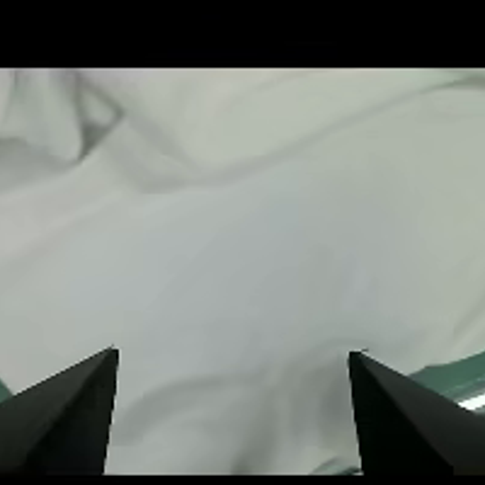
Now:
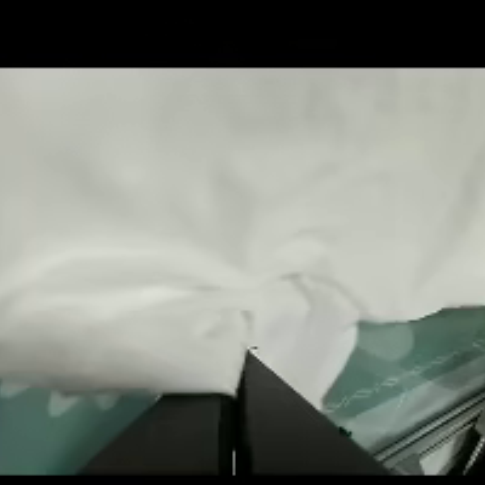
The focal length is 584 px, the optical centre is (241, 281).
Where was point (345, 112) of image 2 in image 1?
[359, 274]
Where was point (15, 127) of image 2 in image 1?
[139, 353]
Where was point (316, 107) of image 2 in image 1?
[333, 280]
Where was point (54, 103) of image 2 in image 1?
[157, 338]
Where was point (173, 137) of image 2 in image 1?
[229, 327]
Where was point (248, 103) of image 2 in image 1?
[278, 295]
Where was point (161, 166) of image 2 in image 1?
[223, 342]
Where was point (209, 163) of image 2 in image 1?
[256, 331]
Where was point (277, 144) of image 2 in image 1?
[305, 307]
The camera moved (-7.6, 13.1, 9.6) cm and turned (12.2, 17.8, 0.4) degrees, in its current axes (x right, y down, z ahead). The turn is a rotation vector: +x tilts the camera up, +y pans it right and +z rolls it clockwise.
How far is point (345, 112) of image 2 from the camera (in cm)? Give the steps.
Same point in image 1: (359, 274)
Lens distortion: small
With the camera's turn undone = (359, 274) rotated by (-12.2, -17.8, -0.4) degrees = (176, 400)
Disparity in y = 400 - 112 = 288 px
Pixels from centre = 400 - 281 = 119 px
Depth = (focal length · move down - pixels from centre · move ahead) / disparity = (584 · 13.1 - 119 · 9.6) / 288 = (7650.4 - 1142.4) / 288 = 6508 / 288 = 22.6 cm
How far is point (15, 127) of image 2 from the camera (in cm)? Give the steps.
Same point in image 1: (139, 353)
Lens distortion: small
With the camera's turn undone = (139, 353) rotated by (-12.2, -17.8, -0.4) degrees = (-77, 504)
Disparity in y = 504 - 127 = 377 px
Pixels from centre = 504 - 281 = 223 px
Depth = (focal length · move down - pixels from centre · move ahead) / disparity = (584 · 13.1 - 223 · 9.6) / 377 = (7650.4 - 2140.8) / 377 = 5509.6 / 377 = 14.6 cm
